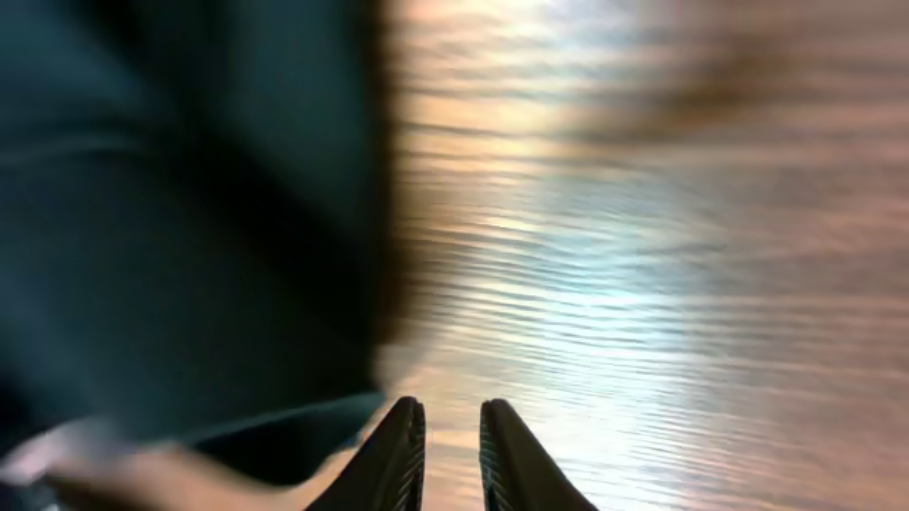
Along where the gripper points, the separation between its tips and the black cloth at 193,207 is 7.1 centimeters.
The side-to-side move that centers the gripper on the black cloth at 193,207 is 8.5 centimeters left.
On the wrist cam picture, the black cloth at 193,207 is away from where the fingers aim, vertically, by 2.2 centimeters up.
